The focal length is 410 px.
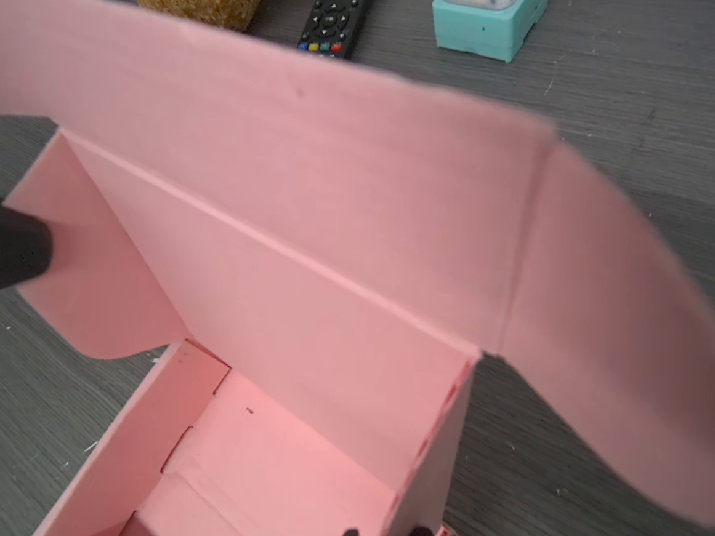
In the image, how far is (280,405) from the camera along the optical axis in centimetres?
21.6

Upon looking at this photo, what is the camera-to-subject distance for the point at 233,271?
12.7 cm

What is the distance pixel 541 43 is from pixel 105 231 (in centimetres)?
28.5

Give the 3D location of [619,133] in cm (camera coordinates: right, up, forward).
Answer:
(15.3, 7.2, 23.7)

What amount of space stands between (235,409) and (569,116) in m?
0.254

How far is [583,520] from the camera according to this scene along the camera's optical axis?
0.508 ft

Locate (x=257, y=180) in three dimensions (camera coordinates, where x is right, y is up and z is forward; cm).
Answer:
(-1.8, 1.5, 8.1)

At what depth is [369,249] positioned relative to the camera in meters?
0.072

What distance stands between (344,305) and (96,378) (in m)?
0.245

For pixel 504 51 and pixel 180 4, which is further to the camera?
pixel 180 4

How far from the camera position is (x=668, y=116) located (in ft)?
0.764

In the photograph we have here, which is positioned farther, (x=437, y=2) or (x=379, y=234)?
(x=437, y=2)

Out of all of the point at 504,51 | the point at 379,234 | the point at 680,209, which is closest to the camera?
the point at 379,234

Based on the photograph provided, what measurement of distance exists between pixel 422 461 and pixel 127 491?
202 mm

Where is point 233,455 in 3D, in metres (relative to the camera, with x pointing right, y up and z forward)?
(-0.064, -0.092, 0.213)

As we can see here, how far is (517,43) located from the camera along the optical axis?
28.4 cm

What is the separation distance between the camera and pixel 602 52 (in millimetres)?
270

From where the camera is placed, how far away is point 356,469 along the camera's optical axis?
19.1 centimetres

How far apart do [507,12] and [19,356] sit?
15.32 inches

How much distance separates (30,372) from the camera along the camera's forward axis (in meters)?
0.291

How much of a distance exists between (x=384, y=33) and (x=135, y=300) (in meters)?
0.273

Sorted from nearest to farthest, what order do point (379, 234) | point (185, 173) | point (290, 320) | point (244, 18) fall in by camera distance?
point (379, 234) < point (185, 173) < point (290, 320) < point (244, 18)

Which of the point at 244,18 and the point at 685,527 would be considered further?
the point at 244,18
